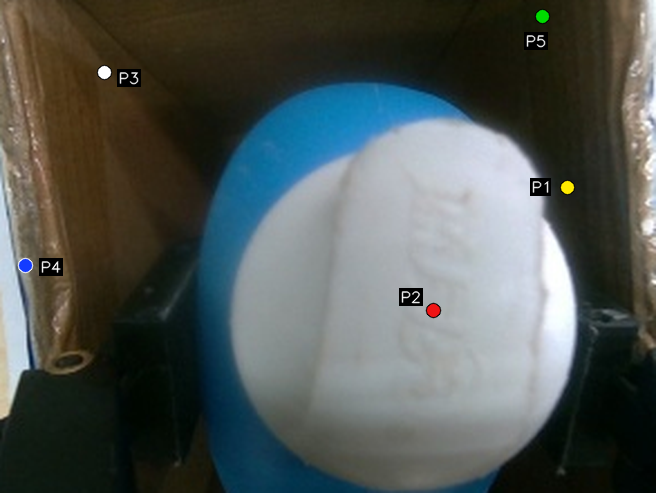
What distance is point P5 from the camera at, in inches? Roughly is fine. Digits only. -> 4
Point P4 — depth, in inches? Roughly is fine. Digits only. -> 3
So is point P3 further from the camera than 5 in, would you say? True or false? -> False
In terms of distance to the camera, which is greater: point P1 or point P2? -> point P1
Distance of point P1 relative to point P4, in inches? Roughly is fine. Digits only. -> 4
